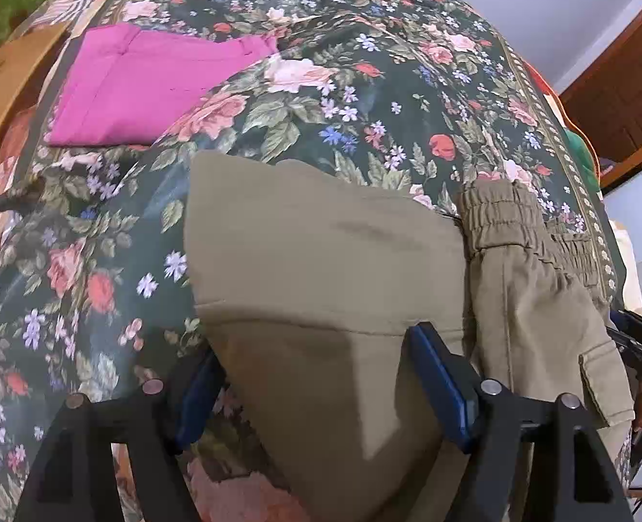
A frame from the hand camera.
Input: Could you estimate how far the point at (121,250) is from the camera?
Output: 13.2 centimetres
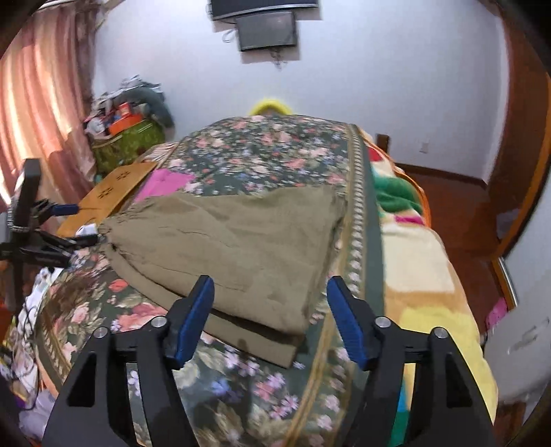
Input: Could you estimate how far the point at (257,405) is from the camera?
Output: 12.5 centimetres
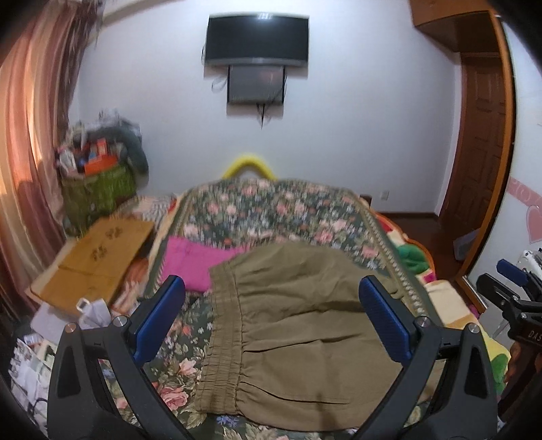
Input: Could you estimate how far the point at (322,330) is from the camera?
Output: 29.1 centimetres
